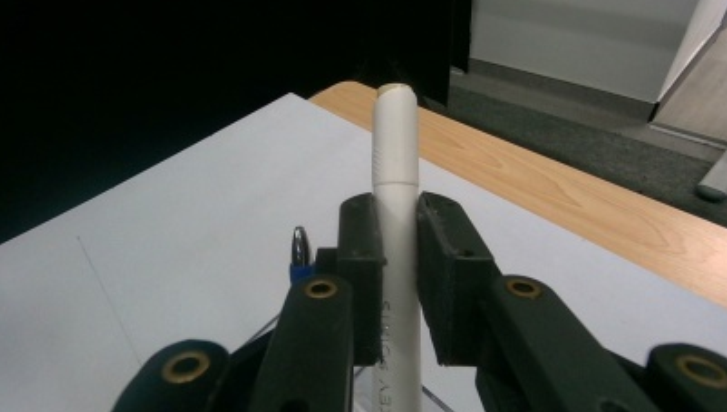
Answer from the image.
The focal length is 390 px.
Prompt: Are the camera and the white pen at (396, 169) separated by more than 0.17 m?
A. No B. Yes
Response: A

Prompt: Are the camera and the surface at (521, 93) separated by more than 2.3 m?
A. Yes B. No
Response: B

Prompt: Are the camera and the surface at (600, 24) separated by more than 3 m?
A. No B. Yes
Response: A

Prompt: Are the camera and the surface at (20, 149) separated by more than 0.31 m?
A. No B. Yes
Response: B

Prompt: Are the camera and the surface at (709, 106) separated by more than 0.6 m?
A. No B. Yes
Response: B

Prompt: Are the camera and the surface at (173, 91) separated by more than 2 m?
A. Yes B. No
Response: B

